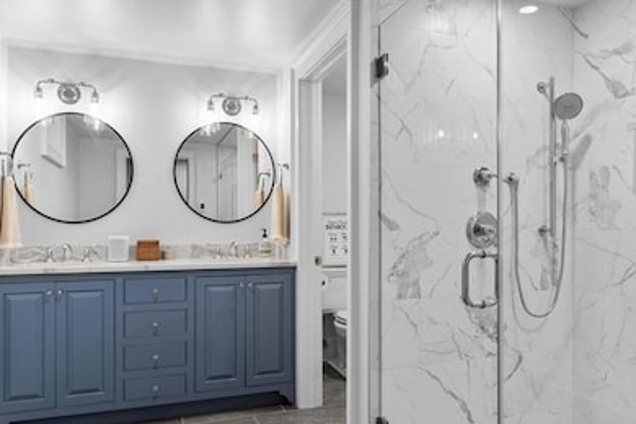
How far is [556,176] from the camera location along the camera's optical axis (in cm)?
185

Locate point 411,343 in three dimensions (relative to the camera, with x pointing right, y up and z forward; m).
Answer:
(0.43, -0.60, 2.26)

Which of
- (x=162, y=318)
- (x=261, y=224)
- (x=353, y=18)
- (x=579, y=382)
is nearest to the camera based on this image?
(x=579, y=382)

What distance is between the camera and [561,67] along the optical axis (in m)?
1.83

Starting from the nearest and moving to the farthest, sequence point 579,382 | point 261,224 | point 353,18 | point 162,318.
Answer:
1. point 579,382
2. point 353,18
3. point 162,318
4. point 261,224

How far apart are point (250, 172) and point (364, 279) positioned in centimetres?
175

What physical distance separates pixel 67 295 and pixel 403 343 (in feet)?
6.35

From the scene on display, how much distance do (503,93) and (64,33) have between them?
2618 millimetres

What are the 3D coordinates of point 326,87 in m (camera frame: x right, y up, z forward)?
(0.08, 1.05, 4.29)

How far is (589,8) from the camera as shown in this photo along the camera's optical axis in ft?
5.93

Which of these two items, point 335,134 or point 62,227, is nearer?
point 62,227

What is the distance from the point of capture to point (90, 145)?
346 cm

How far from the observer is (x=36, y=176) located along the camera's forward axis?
3.33 m

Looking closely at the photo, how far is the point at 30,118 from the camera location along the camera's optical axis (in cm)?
334

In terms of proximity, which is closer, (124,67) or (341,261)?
(124,67)

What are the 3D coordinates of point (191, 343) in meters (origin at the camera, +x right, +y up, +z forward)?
(-0.79, -0.82, 3.11)

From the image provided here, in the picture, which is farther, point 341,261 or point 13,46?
point 341,261

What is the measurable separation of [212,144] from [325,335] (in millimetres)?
1828

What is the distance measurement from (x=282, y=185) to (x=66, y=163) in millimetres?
1460

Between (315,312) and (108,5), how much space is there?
2142 millimetres

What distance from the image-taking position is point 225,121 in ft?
12.2

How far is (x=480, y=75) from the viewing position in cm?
213

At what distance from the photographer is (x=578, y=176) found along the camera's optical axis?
5.95ft
